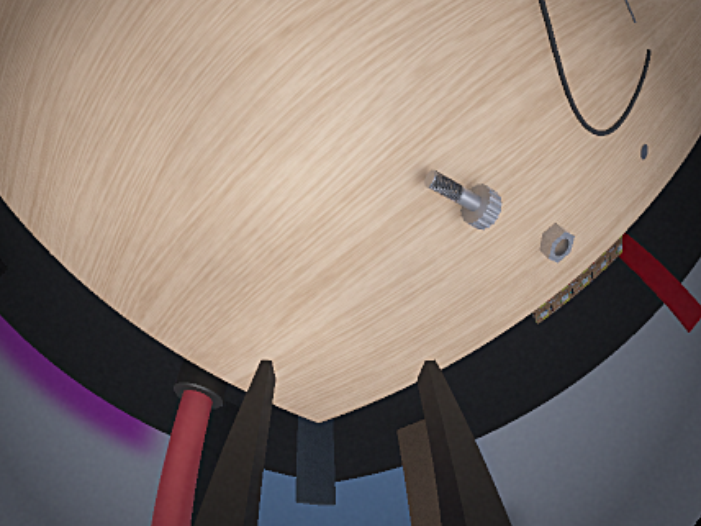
distance the bolt at (477,205) to the nut at (552,238):
129 millimetres
the spot at (446,336) range from camera:
359 millimetres
the bolt at (477,205) depth from viewpoint:
220 millimetres
sensor-to-nut at (552,238) distance:
262 millimetres
foreground pick, the spot at (446,310) vs the spot at (248,246):
The spot at (248,246)
measured depth of the spot at (74,330):
1574 millimetres
